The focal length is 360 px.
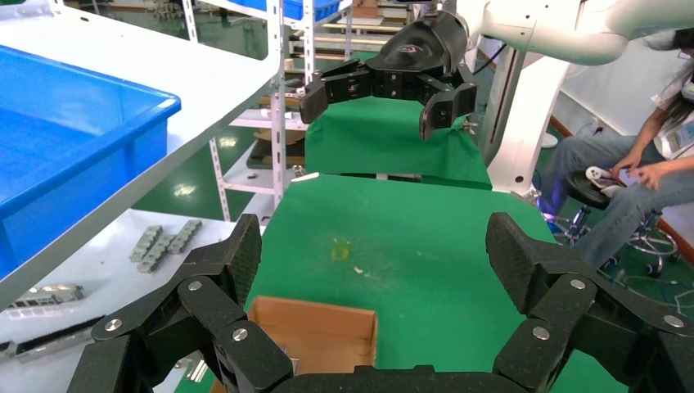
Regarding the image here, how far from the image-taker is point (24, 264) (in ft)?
0.828

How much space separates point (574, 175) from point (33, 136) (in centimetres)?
209.7

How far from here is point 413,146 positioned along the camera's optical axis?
4.421ft

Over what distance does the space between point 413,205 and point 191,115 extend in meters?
0.506

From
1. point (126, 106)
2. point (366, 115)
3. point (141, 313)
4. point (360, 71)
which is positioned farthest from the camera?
point (366, 115)

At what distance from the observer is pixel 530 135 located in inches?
70.33

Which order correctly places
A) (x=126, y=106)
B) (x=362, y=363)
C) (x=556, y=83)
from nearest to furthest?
(x=126, y=106) < (x=362, y=363) < (x=556, y=83)

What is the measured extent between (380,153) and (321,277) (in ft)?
2.720

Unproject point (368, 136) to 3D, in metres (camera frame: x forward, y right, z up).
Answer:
(1.341, 0.078, 0.243)

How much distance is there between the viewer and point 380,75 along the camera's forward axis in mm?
331

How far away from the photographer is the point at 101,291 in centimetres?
72.3

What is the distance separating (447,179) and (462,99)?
112.2cm

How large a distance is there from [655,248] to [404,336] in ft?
7.628

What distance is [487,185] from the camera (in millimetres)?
1308

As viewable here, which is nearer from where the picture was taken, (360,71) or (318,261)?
(360,71)

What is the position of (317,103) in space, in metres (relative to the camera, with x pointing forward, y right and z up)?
(0.320, -0.027, 0.087)

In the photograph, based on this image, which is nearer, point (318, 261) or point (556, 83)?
point (318, 261)

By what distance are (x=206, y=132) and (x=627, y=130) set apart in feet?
9.810

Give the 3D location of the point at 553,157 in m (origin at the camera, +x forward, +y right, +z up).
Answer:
(2.042, 1.186, 0.251)

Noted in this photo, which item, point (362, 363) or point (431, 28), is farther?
point (362, 363)

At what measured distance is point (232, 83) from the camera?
62.1cm

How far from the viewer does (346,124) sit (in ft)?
4.356

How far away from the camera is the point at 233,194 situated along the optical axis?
2283 mm
